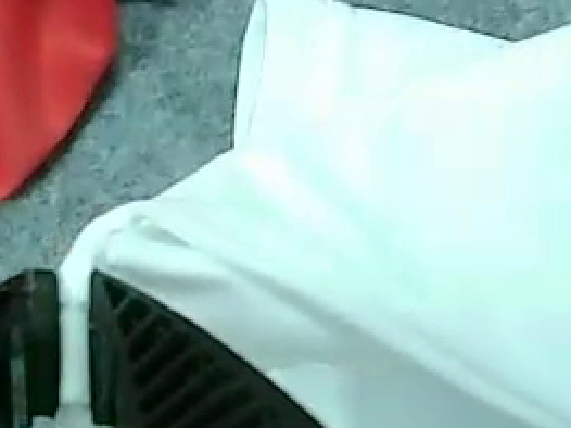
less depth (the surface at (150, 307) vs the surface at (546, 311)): The surface at (150, 307)
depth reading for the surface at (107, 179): 7.7 inches
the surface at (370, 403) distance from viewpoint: 7.0 inches
